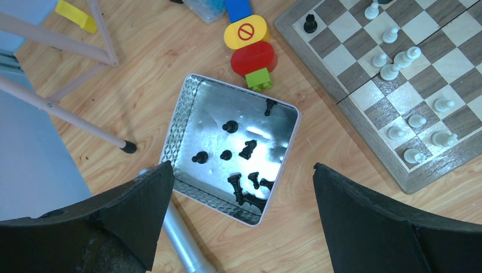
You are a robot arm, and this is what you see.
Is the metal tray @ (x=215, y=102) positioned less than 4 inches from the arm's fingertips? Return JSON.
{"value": false}

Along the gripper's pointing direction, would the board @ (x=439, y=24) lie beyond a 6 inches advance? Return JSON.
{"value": true}

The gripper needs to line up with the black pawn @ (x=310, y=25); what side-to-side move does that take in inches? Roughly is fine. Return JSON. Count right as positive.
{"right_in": 3}

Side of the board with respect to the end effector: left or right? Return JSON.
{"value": "right"}

